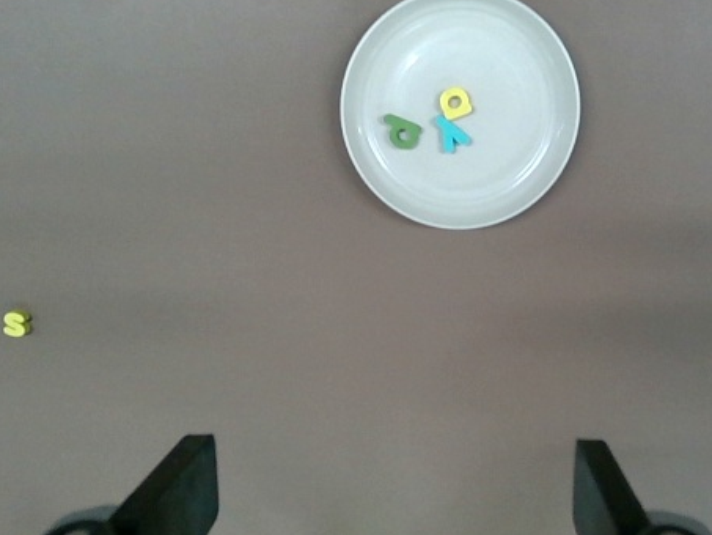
what's the forward distance to the dark green letter at (400, 131) from the fingertips along the gripper's pointing direction
Measure in mm. Tell me briefly.

Around 376 millimeters forward.

what's the forward distance to the yellow rounded letter at (455, 104) from the fingertips along the gripper's pointing direction
Measure in mm. Tell me briefly.

Around 376 millimeters forward.

what's the forward distance to the beige plate at (519, 52) from the fingertips along the gripper's pointing direction
Measure in mm. Tell me briefly.

Around 365 millimeters forward.

is the gripper right of the dark green letter at (400, 131)
Yes or no?

Yes.

Right or left: which way to slide the gripper toward the beige plate at (519, 52)? Tell me briefly.

For the beige plate at (519, 52), it's right.

